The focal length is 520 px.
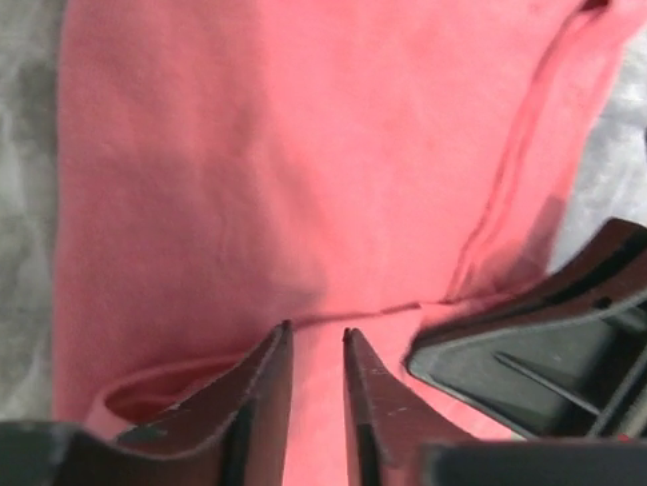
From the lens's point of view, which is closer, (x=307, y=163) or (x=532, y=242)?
(x=307, y=163)

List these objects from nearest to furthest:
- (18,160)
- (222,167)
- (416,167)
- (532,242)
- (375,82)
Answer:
(18,160)
(222,167)
(375,82)
(416,167)
(532,242)

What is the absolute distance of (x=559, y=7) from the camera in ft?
0.662

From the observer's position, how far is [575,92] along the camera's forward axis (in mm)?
228

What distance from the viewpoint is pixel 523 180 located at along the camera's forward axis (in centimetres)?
22.4

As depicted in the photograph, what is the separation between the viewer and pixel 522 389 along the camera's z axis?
0.688 ft

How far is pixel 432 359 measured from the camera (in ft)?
0.675

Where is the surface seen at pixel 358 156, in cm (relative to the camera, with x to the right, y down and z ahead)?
(1.1, -2.7, 16.5)

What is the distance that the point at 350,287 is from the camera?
0.178 m

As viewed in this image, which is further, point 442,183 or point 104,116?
point 442,183

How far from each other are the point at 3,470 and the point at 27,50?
95mm

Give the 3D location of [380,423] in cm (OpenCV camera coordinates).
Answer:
(0.9, 2.9, 8.3)

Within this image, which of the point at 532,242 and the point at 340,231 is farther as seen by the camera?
the point at 532,242

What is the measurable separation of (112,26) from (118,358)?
77 mm

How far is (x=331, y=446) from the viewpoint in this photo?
0.193 m

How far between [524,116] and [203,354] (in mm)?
158

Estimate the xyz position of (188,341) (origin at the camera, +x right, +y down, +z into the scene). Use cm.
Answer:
(-3.7, 2.7, 14.3)

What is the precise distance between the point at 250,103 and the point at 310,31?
2.6 centimetres

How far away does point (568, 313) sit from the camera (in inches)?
7.98

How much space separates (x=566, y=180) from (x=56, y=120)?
0.222m

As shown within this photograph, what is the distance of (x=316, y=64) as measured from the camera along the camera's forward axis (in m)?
0.145

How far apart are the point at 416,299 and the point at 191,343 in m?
0.099

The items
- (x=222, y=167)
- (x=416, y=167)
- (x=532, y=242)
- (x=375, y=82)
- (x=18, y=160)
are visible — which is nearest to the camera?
(x=18, y=160)
